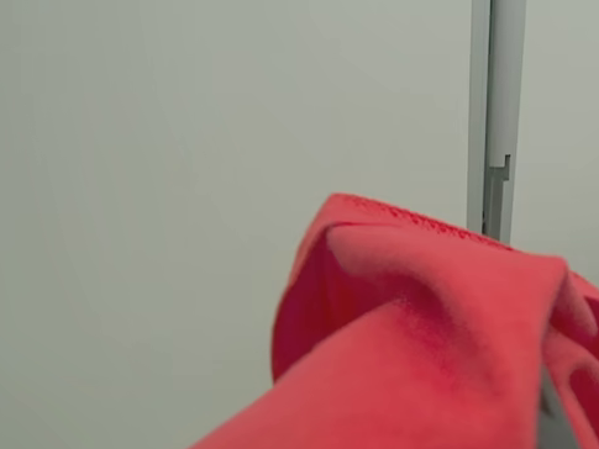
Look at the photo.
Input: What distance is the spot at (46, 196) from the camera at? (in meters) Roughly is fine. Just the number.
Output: 0.56
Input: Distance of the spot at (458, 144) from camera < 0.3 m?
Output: Nope.
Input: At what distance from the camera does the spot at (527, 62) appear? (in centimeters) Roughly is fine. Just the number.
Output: 71
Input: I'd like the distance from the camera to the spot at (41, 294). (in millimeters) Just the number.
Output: 580
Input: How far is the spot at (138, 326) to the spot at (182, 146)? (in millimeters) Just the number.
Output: 171
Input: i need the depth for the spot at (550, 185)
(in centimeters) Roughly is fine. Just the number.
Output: 77
